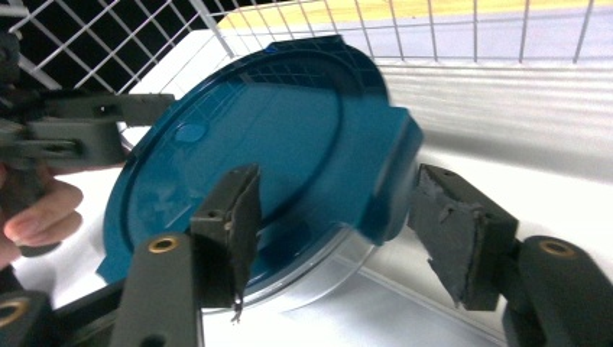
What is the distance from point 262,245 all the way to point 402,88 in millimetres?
169

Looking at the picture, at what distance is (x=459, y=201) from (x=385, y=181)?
22 mm

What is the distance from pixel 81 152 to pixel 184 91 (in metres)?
0.25

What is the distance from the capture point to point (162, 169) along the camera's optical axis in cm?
16.3

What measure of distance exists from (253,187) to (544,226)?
12.9cm

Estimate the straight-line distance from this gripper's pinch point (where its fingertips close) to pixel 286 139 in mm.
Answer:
38

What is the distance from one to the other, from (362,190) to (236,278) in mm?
46

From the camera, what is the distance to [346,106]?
0.14 metres

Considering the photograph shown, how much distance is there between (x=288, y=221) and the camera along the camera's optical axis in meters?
0.10

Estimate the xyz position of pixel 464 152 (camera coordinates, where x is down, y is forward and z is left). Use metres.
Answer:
(-0.012, 0.171, -0.087)

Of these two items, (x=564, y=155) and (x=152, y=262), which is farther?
(x=564, y=155)

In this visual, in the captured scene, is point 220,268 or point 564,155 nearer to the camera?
point 220,268

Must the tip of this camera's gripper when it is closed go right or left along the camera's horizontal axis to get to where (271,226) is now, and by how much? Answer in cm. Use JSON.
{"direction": "left", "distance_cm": 2.0}

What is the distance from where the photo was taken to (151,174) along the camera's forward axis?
0.17 m

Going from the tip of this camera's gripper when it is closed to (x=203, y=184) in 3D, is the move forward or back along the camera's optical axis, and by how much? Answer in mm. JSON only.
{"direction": "forward", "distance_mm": 26}

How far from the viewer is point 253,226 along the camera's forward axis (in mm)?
88

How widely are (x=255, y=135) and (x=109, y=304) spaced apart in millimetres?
102

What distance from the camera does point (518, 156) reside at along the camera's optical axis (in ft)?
0.52

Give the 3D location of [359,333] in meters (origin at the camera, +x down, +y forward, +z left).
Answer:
(0.078, 0.154, -0.027)

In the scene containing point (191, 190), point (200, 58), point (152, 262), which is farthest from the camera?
point (200, 58)

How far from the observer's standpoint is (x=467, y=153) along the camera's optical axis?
170 mm

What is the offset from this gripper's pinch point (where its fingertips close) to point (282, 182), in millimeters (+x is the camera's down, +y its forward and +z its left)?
(-5, -3, 17)

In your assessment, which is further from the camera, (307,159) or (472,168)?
(472,168)

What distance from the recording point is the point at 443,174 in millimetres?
90

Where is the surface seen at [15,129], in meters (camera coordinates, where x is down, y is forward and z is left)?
(-0.022, 0.152, 0.142)

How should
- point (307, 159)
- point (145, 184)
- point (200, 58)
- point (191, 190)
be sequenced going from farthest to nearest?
point (200, 58), point (145, 184), point (191, 190), point (307, 159)

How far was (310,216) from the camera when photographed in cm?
9.3
